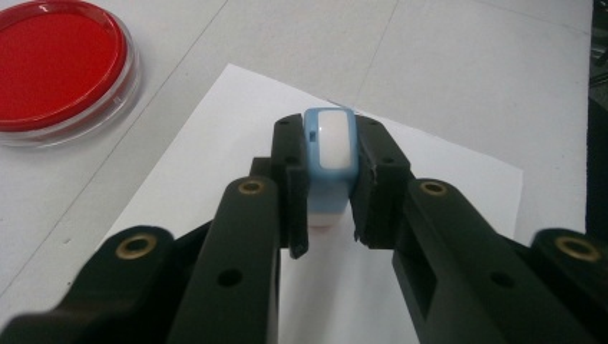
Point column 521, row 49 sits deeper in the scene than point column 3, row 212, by 0.044 meters.
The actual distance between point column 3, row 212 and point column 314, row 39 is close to 0.161 meters.
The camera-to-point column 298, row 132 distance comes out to 0.103 meters.
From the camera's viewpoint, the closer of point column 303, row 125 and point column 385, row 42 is point column 303, row 125.
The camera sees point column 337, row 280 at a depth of 0.119 meters.
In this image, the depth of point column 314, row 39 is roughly 0.168 meters.
